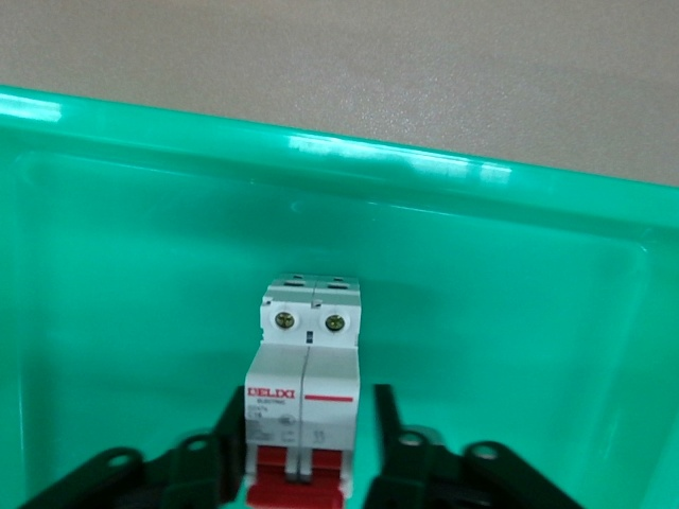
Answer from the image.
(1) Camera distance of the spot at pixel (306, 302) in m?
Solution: I'd estimate 0.152 meters.
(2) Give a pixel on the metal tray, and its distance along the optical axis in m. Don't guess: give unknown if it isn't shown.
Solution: unknown
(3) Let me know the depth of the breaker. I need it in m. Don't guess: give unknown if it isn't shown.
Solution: Roughly 0.139 meters from the viewpoint.
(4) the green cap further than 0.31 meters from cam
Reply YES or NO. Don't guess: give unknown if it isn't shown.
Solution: unknown
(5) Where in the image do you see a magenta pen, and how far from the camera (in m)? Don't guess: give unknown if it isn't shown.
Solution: unknown
